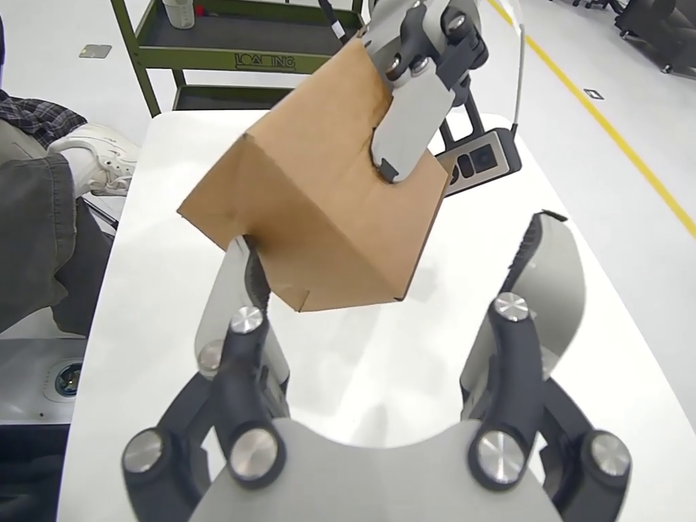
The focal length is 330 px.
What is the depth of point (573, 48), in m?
2.617
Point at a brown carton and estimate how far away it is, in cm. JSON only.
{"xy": [340, 236], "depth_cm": 11.5}
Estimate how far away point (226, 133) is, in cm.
46.2
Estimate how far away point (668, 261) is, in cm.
136.9
